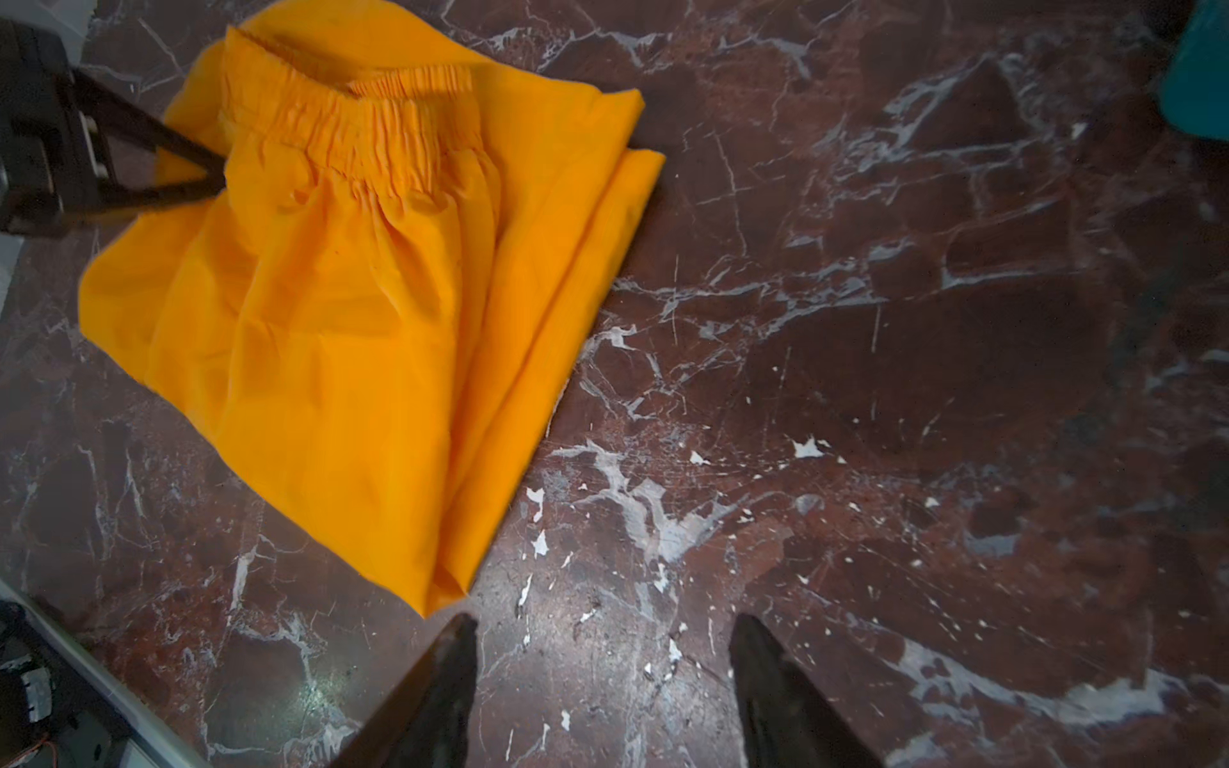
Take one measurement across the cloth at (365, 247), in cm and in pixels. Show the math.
Real size ~ 26.7 cm
Edge pixels: (249, 486), (463, 47)
Apparent size = sqrt((463 - 249)**2 + (486 - 47)**2) = 488 px
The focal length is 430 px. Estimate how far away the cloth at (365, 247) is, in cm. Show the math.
Distance from the camera = focal length * real size / apparent size = 430 * 26.7 / 488 = 23.5 cm
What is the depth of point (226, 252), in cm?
25.8
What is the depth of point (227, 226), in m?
0.26
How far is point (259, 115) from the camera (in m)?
0.24
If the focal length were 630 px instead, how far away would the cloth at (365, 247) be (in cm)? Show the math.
Distance from the camera = focal length * real size / apparent size = 630 * 26.7 / 488 = 34.5 cm
